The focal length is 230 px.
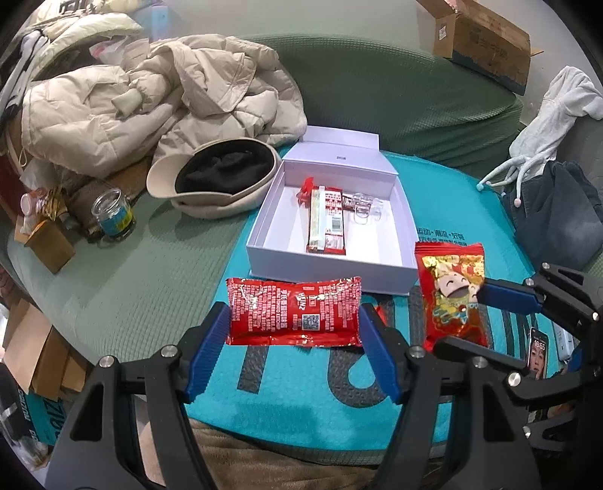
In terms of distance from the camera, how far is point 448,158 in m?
0.567

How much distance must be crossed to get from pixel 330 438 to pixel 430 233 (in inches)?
14.39

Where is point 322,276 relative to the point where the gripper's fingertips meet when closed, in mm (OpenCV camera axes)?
(36, 8, 159)

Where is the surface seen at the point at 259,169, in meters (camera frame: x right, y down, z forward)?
(-0.067, -0.144, 0.429)

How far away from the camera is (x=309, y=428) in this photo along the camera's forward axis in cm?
18.8

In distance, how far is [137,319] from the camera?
26.8 centimetres

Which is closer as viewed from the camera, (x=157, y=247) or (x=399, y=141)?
(x=157, y=247)

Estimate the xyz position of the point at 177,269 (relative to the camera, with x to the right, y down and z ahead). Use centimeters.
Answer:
(-18.3, 4.1, 32.7)

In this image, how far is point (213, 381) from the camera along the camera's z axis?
22.2 centimetres

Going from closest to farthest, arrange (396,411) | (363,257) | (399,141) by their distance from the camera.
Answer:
(396,411)
(363,257)
(399,141)

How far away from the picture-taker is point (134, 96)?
1.096 feet

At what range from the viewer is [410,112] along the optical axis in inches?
20.44

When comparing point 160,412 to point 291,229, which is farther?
point 291,229

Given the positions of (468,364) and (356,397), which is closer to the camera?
(468,364)

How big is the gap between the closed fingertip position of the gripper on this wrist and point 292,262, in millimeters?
151

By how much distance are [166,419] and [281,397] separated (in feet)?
0.705

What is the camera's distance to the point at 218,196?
1.198 ft

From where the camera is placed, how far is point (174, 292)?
0.985 ft

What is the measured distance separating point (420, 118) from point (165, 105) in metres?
0.668

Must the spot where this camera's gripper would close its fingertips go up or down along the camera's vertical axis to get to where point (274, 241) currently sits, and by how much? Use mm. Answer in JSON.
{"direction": "up", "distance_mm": 37}

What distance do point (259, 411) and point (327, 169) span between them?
1.327 ft

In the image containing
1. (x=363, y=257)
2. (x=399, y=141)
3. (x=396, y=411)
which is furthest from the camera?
(x=399, y=141)

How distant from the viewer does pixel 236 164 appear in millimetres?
418

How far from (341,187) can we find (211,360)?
418 mm

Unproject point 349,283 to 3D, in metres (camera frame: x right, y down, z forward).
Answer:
(0.029, 0.021, 0.116)

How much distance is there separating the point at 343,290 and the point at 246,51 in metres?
0.664

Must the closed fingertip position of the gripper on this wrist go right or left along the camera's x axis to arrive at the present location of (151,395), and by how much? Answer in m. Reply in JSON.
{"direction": "left", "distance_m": 0.040}
